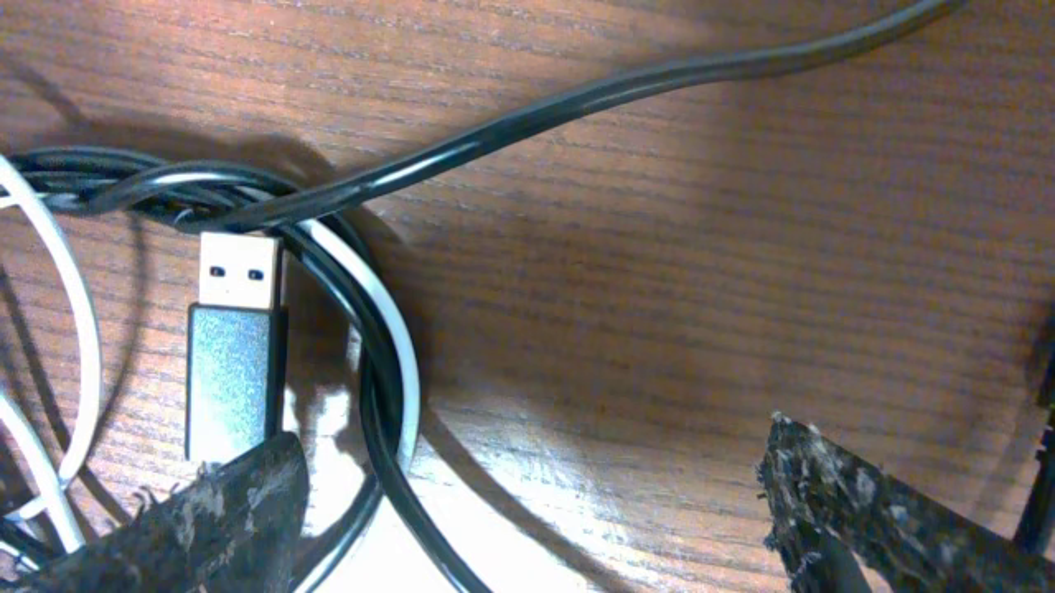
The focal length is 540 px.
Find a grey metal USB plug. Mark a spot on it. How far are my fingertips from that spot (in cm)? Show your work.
Where the fingertips would meet: at (521, 490), depth ~ 9.5 cm
Grey metal USB plug: at (239, 323), depth ~ 9.6 cm
Ahead = object depth - fingertip depth = 9.6 - 9.5 = 0.1 cm
Right of the fingertips ~ -5.1 cm
Down from the fingertips ~ -3.0 cm
Straight-line distance = sqrt(ahead**2 + right**2 + down**2) = sqrt(0.1**2 + (-5.1)**2 + (-3.0)**2) = 5.9 cm
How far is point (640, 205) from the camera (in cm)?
10.4
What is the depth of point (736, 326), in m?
0.105
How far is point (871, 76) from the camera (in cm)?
10.0
